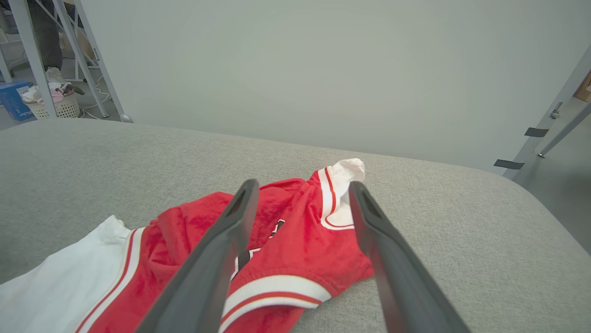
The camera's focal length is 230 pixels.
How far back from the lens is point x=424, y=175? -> Around 36.8 centimetres.
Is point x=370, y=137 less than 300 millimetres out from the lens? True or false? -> False.
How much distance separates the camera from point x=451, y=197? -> Approximately 32.4 centimetres.
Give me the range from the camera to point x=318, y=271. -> About 17.5 centimetres from the camera.
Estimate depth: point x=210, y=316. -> It's about 5.9 centimetres away.
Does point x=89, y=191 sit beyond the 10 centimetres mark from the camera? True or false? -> True.
